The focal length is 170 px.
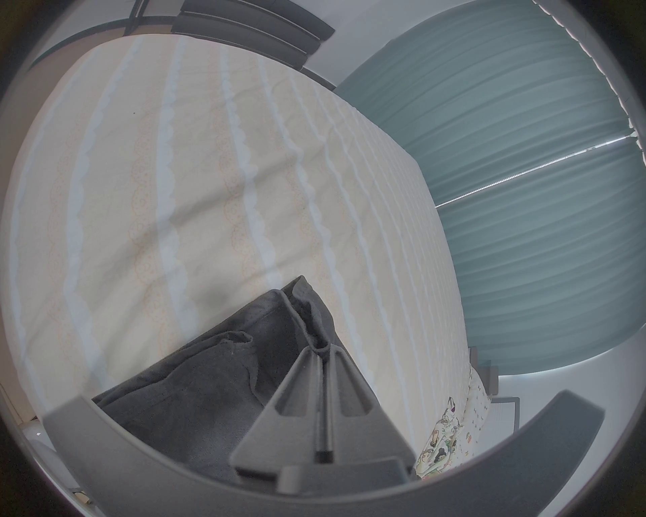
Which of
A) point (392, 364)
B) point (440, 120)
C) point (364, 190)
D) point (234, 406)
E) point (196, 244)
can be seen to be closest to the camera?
point (234, 406)

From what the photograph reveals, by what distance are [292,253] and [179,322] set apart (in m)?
0.115

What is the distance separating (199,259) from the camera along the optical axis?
0.382ft

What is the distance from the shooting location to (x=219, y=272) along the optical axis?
0.409 ft

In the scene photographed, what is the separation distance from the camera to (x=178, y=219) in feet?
0.358

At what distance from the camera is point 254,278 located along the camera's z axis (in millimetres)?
143

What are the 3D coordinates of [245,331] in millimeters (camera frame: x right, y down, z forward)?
(-56, 54, 118)

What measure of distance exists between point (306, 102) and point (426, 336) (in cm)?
59.8

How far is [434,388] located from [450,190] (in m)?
1.333

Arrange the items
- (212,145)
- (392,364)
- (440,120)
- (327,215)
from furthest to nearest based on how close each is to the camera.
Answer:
(440,120) > (392,364) > (327,215) > (212,145)

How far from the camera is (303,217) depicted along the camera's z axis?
0.196 metres

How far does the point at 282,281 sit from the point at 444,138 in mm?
1632

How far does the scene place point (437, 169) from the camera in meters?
1.127

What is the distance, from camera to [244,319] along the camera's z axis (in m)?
0.122

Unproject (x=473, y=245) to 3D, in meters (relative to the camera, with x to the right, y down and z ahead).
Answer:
(1.163, -0.099, 1.075)

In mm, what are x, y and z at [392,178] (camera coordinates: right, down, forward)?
(214, -239, 476)

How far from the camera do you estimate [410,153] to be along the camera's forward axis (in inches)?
48.66

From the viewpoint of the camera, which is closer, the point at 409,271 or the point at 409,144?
the point at 409,271

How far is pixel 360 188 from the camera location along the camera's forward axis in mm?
309

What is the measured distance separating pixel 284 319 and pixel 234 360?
0.163ft

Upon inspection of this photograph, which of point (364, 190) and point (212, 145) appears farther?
point (364, 190)

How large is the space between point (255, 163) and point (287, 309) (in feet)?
0.498
